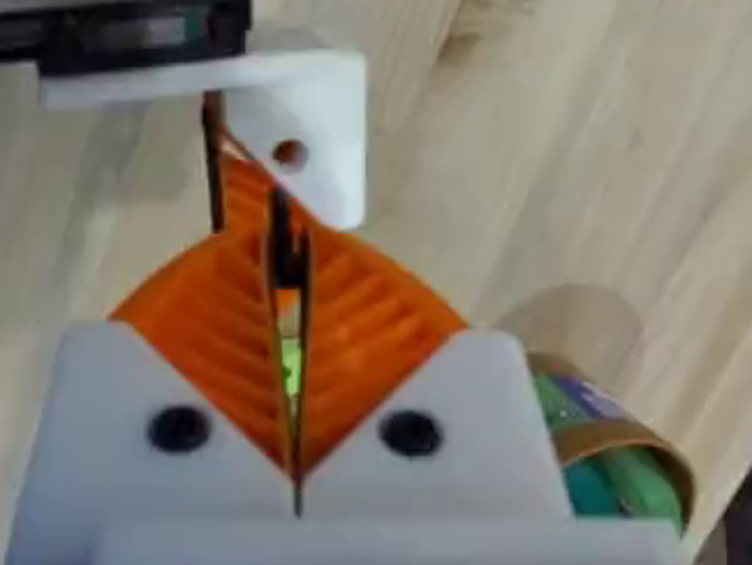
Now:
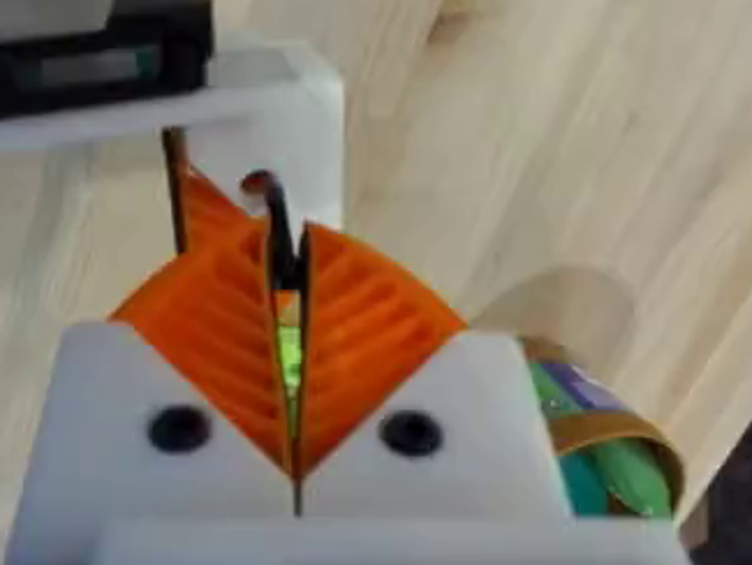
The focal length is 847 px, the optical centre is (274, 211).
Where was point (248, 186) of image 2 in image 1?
[279, 155]
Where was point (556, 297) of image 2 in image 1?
[565, 314]
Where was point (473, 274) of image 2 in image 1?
[483, 288]
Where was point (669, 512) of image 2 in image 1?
[679, 523]
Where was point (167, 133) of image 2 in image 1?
[208, 97]
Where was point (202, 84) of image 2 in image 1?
[241, 51]
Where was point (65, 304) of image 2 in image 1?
[94, 309]
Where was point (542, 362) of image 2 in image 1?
[552, 376]
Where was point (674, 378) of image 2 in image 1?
[682, 402]
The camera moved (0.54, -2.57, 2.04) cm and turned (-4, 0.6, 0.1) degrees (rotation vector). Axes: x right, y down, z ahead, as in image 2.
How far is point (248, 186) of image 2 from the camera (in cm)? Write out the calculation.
Same point in image 1: (279, 155)
Lens distortion: small
Without the rotation = (279, 155) rotated by (4, -0.6, -0.1) degrees = (270, 95)
Parallax in y = 95 − 186 = -91 px
Pixels from centre = 95 − 211 = -116 px
Depth = (focal length × move down − pixels from centre × move ahead) ÷ parallax = (847 × (-2.57) − (-116) × 2.04) ÷ (-91) = (-2176.79 − (-236.64)) ÷ (-91) = -1940.15 ÷ (-91) = 21.3 cm
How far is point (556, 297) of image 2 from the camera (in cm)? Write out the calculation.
Same point in image 1: (565, 314)
Lens distortion: small
Without the rotation = (565, 314) rotated by (4, -0.6, -0.1) degrees = (554, 254)
Parallax in y = 254 − 297 = -43 px
Pixels from centre = 254 − 211 = 43 px
Depth = (focal length × move down − pixels from centre × move ahead) ÷ parallax = (847 × (-2.57) − 43 × 2.04) ÷ (-43) = (-2176.79 − 87.72) ÷ (-43) = -2264.51 ÷ (-43) = 52.7 cm
